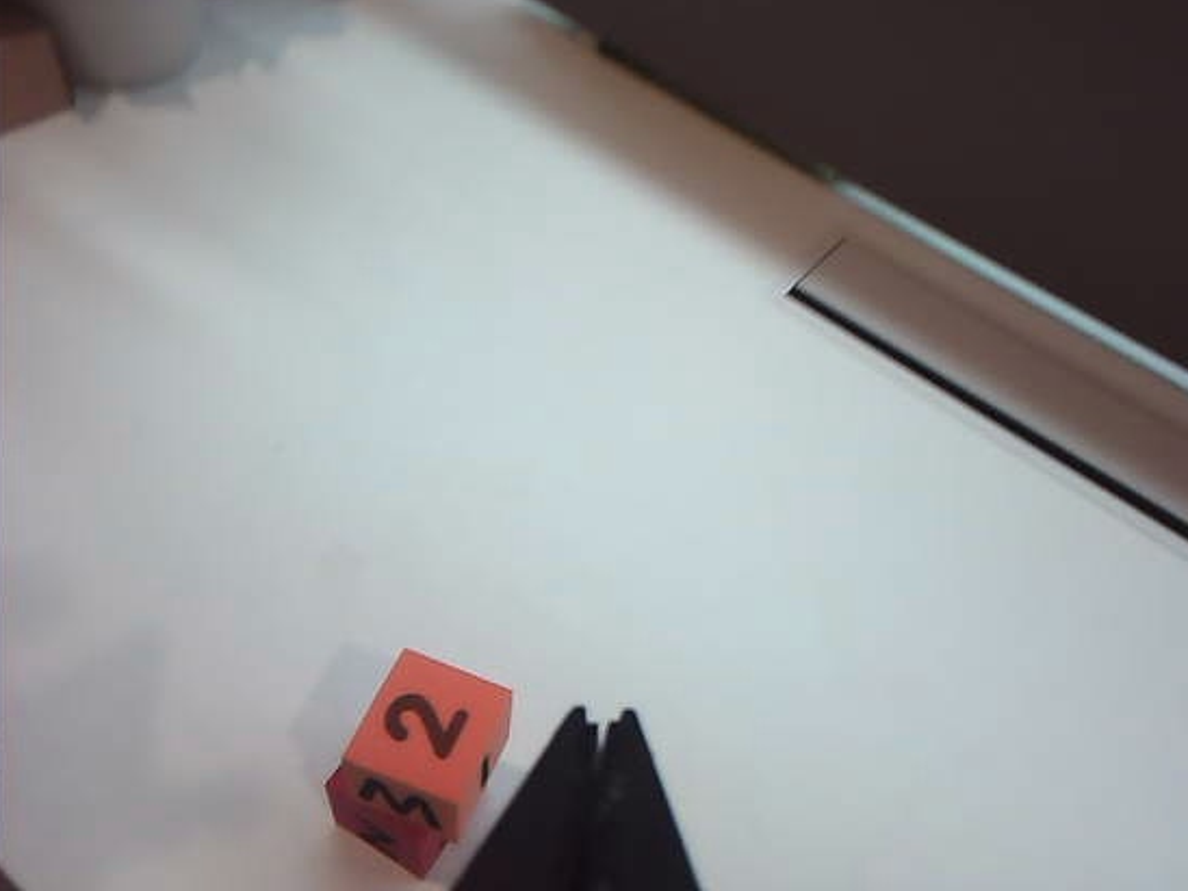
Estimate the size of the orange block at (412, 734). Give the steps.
True size: about 5.4 cm
Edge pixels: (368, 713), (489, 771)
Apparent size = sqrt((489 - 368)^2 + (771 - 713)^2) = 134 px
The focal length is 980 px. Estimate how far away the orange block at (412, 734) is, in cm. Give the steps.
Distance from the camera = focal length * true size / apparent size = 980 * 5.4 / 134 = 39.5 cm
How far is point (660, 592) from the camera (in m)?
0.567
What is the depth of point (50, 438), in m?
0.568
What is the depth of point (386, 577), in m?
0.546
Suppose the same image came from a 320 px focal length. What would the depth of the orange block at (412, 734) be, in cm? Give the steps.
Distance from the camera = focal length * true size / apparent size = 320 * 5.4 / 134 = 12.9 cm
